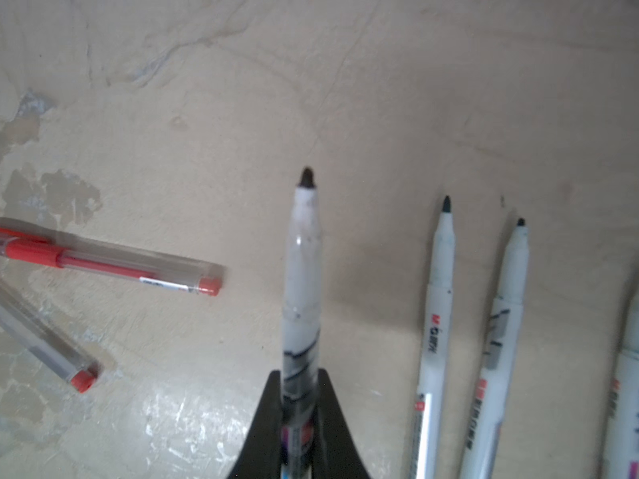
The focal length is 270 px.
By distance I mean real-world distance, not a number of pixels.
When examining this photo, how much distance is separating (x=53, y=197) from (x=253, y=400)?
14.9 cm

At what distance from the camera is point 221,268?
5.21 inches

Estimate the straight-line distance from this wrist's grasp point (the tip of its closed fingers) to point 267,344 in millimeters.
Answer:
42

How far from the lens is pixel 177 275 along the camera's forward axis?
0.128 metres

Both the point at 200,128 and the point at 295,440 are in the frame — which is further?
the point at 200,128

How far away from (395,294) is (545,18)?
0.128 metres

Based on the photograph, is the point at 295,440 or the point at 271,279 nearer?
the point at 295,440

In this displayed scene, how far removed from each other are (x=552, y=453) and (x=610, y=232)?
9.3cm

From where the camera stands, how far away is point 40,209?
0.136m

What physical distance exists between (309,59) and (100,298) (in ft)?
0.519

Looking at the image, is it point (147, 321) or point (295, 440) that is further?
point (147, 321)

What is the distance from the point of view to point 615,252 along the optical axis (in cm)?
12.5

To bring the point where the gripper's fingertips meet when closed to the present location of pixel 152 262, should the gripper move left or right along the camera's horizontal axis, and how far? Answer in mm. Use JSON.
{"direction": "left", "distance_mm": 80}

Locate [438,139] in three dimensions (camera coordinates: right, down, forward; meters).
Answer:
(0.053, -0.042, 0.127)

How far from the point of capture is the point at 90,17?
0.432 ft

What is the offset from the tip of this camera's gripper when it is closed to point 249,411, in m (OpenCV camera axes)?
(-0.028, 0.031, 0.039)

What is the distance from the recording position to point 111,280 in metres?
0.136

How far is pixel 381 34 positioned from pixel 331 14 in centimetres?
2.5

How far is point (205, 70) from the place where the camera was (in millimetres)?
130

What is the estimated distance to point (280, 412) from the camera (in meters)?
0.075

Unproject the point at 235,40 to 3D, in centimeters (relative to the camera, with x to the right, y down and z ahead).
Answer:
(-4.2, -9.2, 12.9)

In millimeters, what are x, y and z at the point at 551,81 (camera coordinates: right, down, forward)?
(99, -63, 124)

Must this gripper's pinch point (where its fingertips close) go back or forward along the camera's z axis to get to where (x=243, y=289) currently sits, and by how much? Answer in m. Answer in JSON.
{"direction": "forward", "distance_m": 0.037}

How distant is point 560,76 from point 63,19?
0.245 meters

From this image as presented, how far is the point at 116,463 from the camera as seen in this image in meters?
0.139
